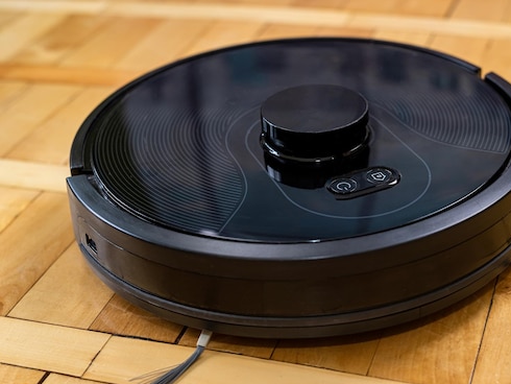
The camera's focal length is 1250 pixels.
**Longest side of the button panel at column 362, row 182 — how long?
Options: 5 cm | 3 cm**
5 cm

